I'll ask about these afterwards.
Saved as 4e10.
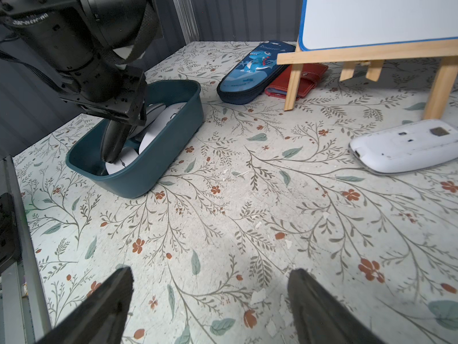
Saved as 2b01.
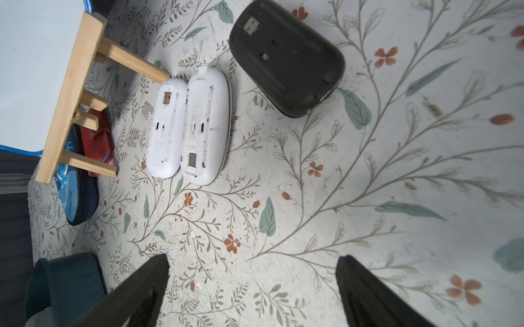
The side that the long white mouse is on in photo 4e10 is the left.
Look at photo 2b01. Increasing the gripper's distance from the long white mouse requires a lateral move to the right.
